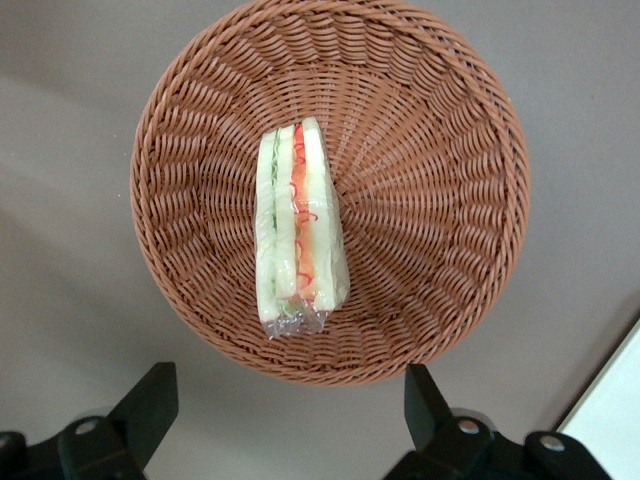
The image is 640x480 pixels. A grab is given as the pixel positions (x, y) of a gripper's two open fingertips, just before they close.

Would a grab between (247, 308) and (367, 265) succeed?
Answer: Yes

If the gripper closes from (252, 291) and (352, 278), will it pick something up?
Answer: Yes

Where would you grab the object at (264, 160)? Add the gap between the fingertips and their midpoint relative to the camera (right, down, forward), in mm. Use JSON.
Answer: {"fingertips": [[240, 248], [352, 243]], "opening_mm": 73, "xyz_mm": [-17, 0, 250]}

